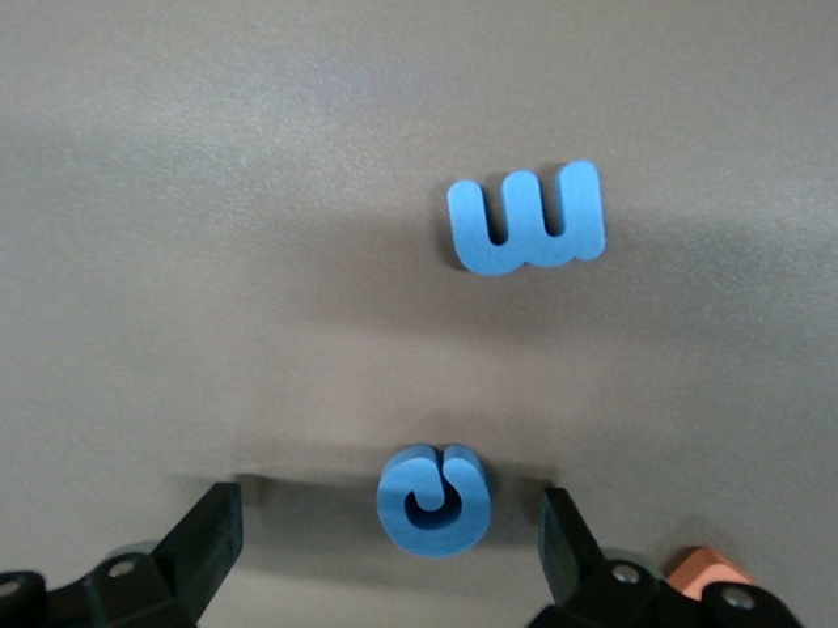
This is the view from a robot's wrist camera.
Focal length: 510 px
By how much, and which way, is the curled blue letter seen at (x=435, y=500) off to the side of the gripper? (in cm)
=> 1.4 cm right.
